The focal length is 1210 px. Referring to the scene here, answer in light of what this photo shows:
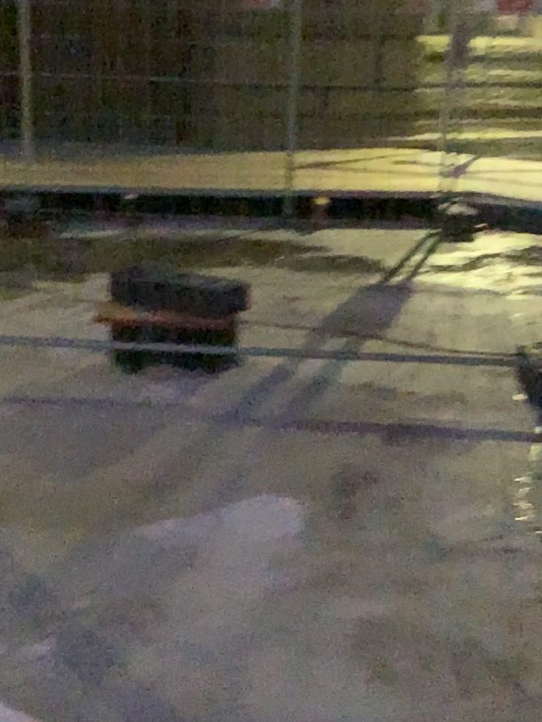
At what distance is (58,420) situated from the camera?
4.77m

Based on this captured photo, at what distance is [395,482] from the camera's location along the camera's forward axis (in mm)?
4263

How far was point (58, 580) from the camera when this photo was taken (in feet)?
11.2

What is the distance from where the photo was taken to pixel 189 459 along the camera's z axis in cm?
442

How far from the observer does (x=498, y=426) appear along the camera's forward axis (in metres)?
4.86

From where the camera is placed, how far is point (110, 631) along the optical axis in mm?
3137

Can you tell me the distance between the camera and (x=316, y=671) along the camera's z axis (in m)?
3.00
